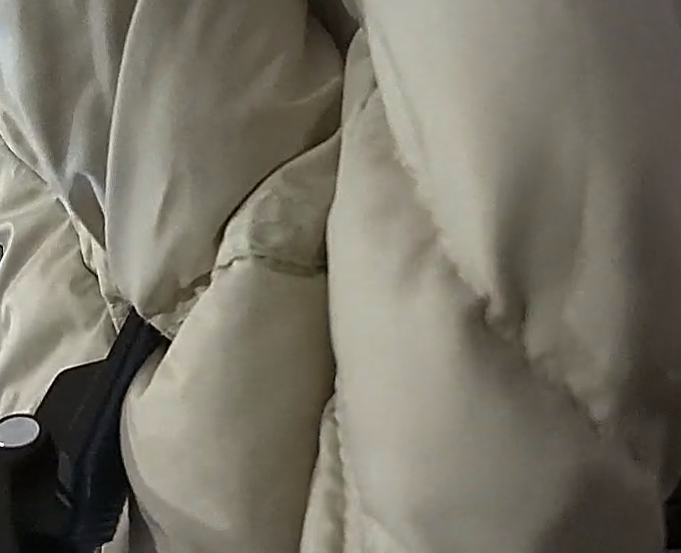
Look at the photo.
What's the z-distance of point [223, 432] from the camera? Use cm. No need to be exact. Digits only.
8
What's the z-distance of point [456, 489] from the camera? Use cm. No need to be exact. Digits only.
6
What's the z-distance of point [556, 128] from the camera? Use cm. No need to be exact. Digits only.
6
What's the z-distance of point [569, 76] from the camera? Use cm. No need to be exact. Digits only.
6
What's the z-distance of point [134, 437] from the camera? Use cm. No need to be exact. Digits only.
9
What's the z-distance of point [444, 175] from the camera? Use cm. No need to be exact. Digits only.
7
